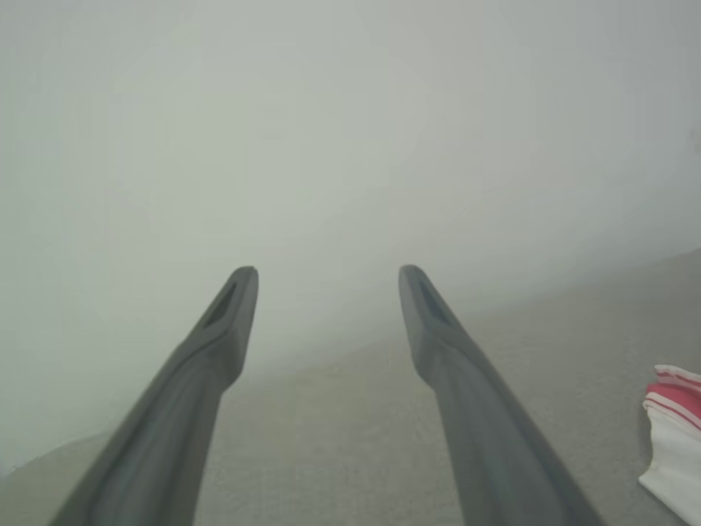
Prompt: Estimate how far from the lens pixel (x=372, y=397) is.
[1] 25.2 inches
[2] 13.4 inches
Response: [2] 13.4 inches

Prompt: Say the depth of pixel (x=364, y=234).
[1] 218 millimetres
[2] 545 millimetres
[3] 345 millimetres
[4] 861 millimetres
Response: [2] 545 millimetres

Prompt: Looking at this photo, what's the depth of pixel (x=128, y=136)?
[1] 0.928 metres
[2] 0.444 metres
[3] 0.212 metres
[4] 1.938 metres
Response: [2] 0.444 metres

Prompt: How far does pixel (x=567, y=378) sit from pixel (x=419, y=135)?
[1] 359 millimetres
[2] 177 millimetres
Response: [1] 359 millimetres

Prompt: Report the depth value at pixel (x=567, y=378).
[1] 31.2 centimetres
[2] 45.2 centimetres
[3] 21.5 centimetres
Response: [1] 31.2 centimetres

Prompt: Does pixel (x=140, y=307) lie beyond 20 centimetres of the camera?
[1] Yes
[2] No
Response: [1] Yes

